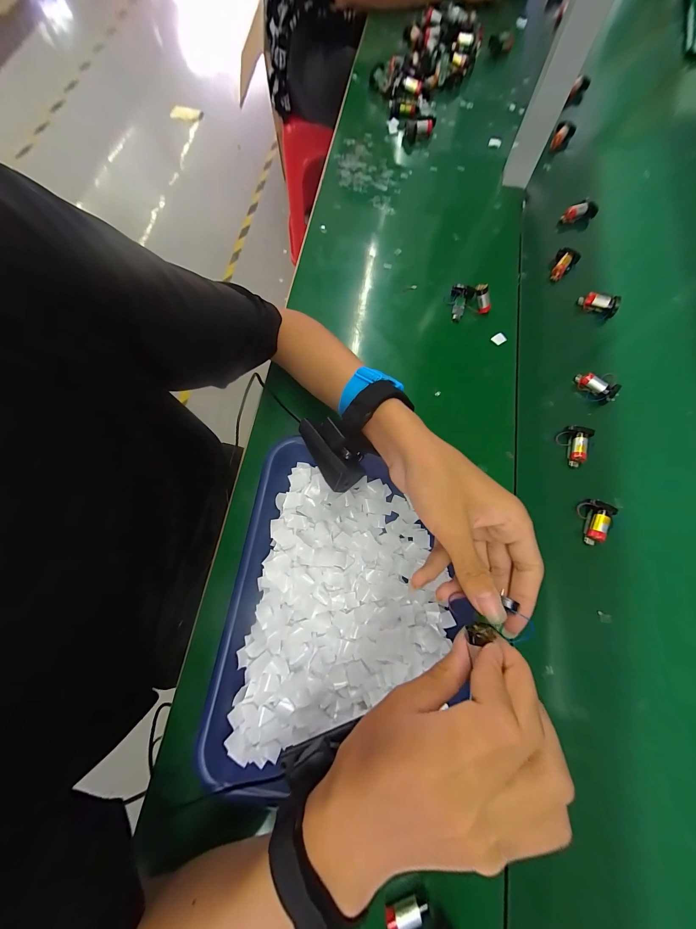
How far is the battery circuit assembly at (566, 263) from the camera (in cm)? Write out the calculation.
Edge pixels: (575, 250), (549, 280)
Real size ≈ 6.1 cm
Size in pixels = sqrt((575 - 549)^2 + (280 - 250)^2) = 40 px
Focal length ≈ 300 px
Depth = focal length * real size / size in pixels = 300 * 6.1 / 40 = 45.8 cm
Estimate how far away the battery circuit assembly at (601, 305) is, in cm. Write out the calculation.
Edge pixels: (576, 301), (618, 309)
Real size ≈ 6.3 cm
Size in pixels = sqrt((618 - 576)^2 + (309 - 301)^2) = 43 px
Depth = focal length * real size / size in pixels = 300 * 6.3 / 43 = 44.0 cm
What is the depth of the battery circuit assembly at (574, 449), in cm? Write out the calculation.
Edge pixels: (574, 425), (574, 468)
Real size ≈ 5.5 cm
Size in pixels = 468 - 425 = 43 px
Depth = focal length * real size / size in pixels = 300 * 5.5 / 43 = 38.4 cm
